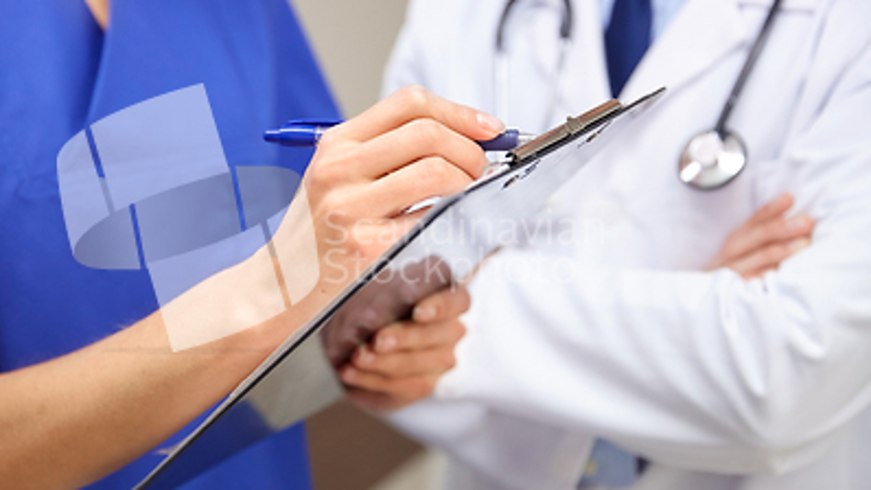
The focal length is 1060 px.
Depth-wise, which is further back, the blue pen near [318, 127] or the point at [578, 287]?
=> The point at [578, 287], by depth.
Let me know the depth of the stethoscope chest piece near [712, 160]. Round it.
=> I'd estimate 73 cm.
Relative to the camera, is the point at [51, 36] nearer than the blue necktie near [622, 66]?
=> yes
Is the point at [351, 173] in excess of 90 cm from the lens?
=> no
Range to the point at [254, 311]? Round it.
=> 48 cm or so.
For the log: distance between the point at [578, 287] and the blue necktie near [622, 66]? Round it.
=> The distance is about 17 cm.
